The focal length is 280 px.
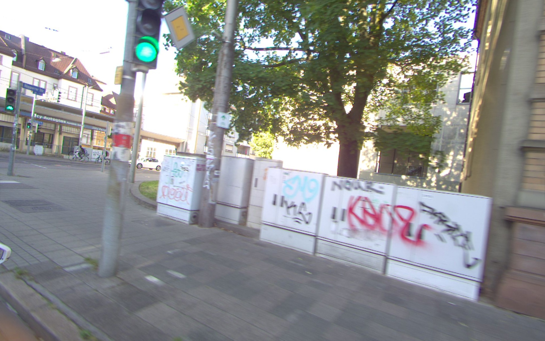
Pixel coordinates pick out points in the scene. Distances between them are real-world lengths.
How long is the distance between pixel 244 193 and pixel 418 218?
139 inches

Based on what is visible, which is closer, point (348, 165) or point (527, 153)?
point (527, 153)

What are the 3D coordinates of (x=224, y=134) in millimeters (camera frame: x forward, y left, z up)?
(5985, 1050, 893)

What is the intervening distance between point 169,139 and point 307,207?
42.2 m

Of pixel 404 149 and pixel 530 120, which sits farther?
pixel 404 149

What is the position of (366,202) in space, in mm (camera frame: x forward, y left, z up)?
(4452, -1471, -368)

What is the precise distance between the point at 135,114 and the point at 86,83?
6454 cm

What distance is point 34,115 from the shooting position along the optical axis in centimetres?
2975

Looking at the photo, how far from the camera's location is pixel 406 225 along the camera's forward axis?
13.6 feet

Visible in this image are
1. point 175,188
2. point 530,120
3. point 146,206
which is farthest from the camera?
point 146,206

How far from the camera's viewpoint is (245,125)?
914 cm

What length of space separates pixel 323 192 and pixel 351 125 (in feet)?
14.9

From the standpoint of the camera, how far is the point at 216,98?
5.83m

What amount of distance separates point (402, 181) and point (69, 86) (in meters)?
58.1

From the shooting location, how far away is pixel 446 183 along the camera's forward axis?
2095cm

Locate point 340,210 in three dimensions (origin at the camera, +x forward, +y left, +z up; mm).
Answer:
(4676, -1121, -528)

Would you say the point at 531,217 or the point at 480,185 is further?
the point at 480,185

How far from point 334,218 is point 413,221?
1.19 meters

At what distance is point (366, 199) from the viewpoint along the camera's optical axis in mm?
4463

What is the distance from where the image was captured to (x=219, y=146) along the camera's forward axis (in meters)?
5.88

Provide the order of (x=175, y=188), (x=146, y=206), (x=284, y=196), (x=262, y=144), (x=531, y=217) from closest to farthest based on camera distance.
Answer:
1. (x=531, y=217)
2. (x=284, y=196)
3. (x=175, y=188)
4. (x=146, y=206)
5. (x=262, y=144)

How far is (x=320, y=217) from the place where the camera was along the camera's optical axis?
193 inches

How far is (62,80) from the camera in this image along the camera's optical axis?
50.4 m
